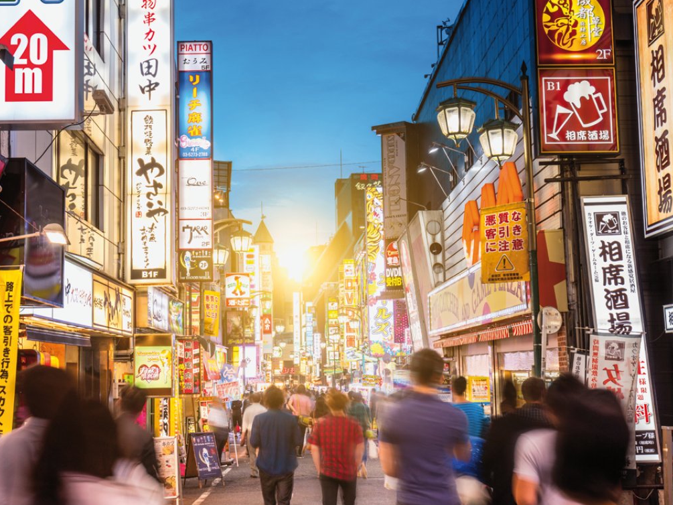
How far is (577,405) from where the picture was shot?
2674 millimetres

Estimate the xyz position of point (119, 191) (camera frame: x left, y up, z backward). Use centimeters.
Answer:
(502, 142, -2028)

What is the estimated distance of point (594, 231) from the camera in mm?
14099

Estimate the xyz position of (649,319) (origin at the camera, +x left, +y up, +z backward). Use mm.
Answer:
(-5391, -1150, -15543)

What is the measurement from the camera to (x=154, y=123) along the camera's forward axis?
1912 cm

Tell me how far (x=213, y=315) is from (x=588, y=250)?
2370 cm

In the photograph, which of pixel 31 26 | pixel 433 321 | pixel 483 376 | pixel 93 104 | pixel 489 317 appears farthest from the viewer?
pixel 433 321

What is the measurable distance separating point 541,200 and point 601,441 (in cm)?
1650

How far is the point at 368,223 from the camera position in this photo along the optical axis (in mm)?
45118

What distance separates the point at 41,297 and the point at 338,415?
15.7 ft

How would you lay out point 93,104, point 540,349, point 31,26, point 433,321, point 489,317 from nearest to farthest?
point 31,26, point 540,349, point 93,104, point 489,317, point 433,321

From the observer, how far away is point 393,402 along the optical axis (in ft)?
23.0

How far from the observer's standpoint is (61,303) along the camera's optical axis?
1339 centimetres

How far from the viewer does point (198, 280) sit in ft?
89.3

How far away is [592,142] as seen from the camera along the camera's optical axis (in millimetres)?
14273

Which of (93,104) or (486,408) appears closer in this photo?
(93,104)

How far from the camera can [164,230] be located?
63.5ft

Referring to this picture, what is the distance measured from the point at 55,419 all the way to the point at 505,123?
1325 centimetres

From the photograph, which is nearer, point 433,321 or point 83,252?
point 83,252

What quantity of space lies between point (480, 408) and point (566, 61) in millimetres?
6257

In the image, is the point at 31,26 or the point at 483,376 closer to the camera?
the point at 31,26

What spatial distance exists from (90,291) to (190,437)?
3.61 metres

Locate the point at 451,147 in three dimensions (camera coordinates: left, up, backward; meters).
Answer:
(-3.74, 3.45, -29.25)
